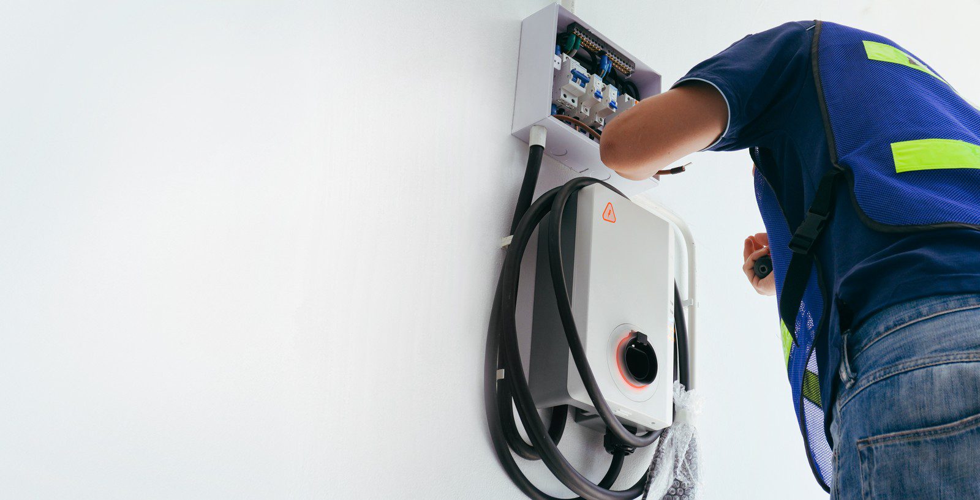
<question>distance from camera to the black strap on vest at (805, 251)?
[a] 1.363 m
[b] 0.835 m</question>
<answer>a</answer>
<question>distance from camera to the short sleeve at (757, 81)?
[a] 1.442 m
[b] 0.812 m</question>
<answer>a</answer>
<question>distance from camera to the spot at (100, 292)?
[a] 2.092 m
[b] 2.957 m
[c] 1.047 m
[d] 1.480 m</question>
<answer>d</answer>
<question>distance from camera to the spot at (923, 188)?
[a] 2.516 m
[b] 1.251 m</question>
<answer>b</answer>
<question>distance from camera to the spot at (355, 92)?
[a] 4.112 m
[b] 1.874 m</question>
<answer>b</answer>
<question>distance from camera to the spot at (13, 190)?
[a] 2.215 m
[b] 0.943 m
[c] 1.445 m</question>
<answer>c</answer>
